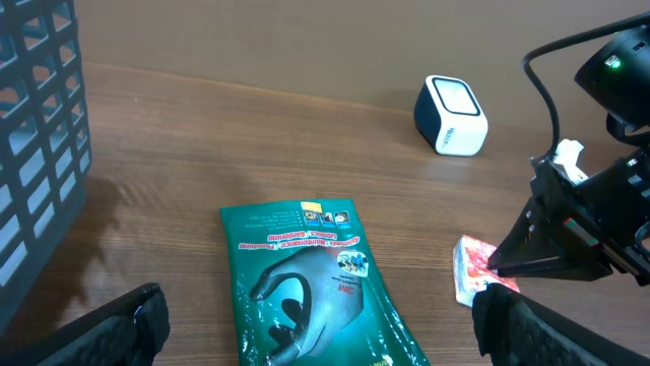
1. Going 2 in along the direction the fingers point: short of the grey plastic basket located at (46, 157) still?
yes
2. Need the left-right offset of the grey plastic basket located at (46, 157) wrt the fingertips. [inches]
7.8 in left
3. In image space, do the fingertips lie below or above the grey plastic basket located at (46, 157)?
below
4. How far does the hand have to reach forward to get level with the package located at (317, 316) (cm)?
10.7 cm
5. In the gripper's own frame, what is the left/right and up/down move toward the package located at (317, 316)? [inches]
0.2 in left, 4.9 in down
